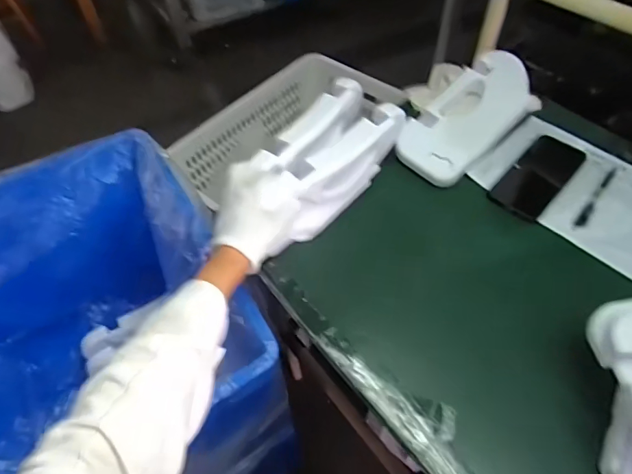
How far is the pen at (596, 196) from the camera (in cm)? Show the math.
Opposite edges: (612, 168), (578, 227)
True span across the view: about 10.4 cm
Span in the image = sqrt((612 - 578)^2 + (227 - 168)^2) = 68 px
Focal length: about 430 px
Depth = focal length * true span / span in the image = 430 * 10.4 / 68 = 65.8 cm
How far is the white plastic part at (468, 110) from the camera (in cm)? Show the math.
Opposite edges: (402, 163), (520, 59)
True span across the view: about 25.6 cm
Span in the image = sqrt((520 - 402)^2 + (163 - 59)^2) = 157 px
Depth = focal length * true span / span in the image = 430 * 25.6 / 157 = 70.1 cm
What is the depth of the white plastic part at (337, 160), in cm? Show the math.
Opposite edges: (291, 230), (405, 119)
True span across the view: about 22.2 cm
Span in the image = sqrt((405 - 291)^2 + (230 - 119)^2) = 159 px
Depth = focal length * true span / span in the image = 430 * 22.2 / 159 = 60.0 cm
